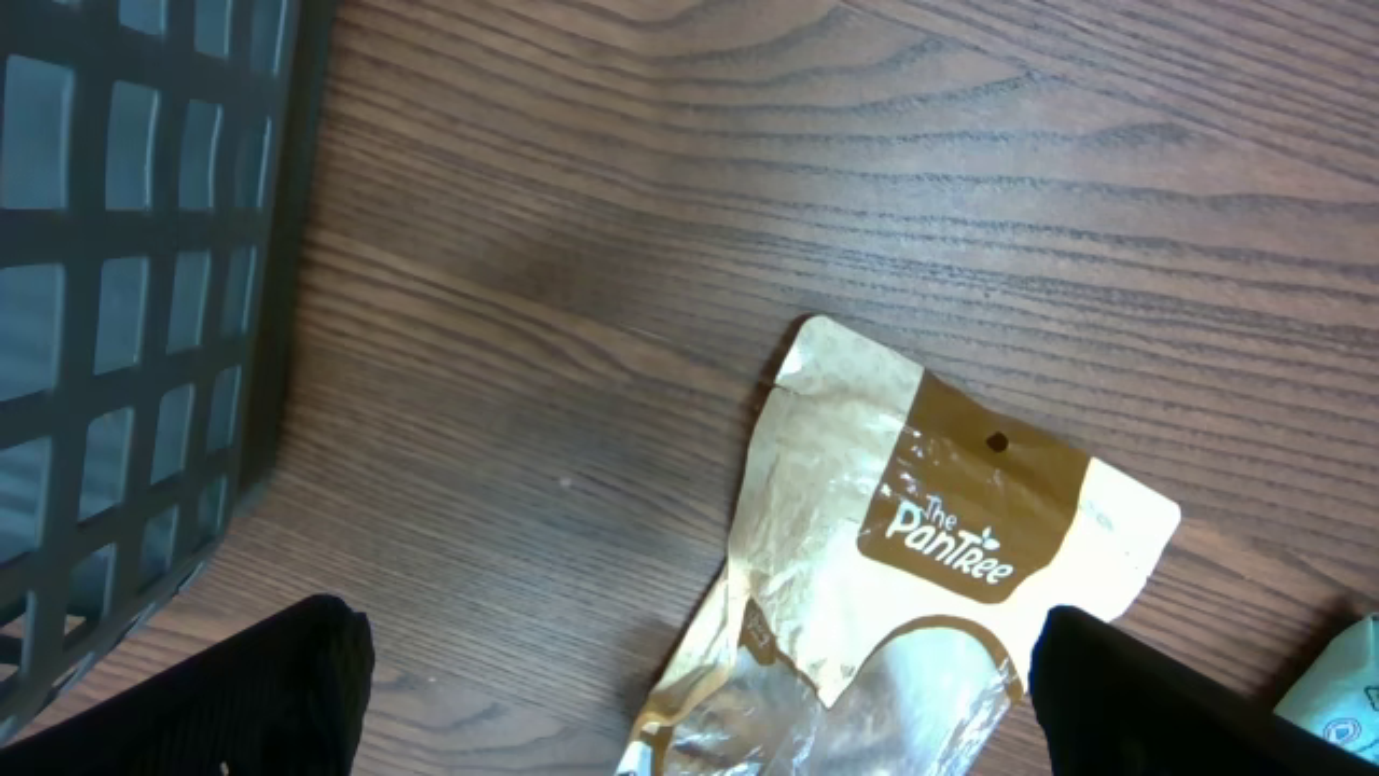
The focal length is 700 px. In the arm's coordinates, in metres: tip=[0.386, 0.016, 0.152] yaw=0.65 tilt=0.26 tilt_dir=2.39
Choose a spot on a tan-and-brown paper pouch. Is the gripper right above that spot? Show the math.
Tan-and-brown paper pouch: at (931, 524)
Going straight down, the gripper lands at: (709, 398)
Offset right in the picture ≈ 0.074 m
Offset up in the picture ≈ -0.035 m
Picture right, in the arm's axes = (cos(yaw), sin(yaw)) = (cos(0.65), sin(0.65)) = (0.796, 0.605)
Picture up, in the arm's axes = (-sin(yaw), cos(yaw)) = (-0.605, 0.796)
Move = offset right × picture right + offset up × picture up = 0.074 × (0.796, 0.605) + (-0.035) × (-0.605, 0.796) = (0.080, 0.017) m
Target = tip + move = (0.386, 0.016) + (0.080, 0.017) = (0.466, 0.033) m
Distance to move = √(0.080² + 0.017²) = 0.082 m
Lined up (within 0.02 m)? 0.082 ≥ 0.02, so no
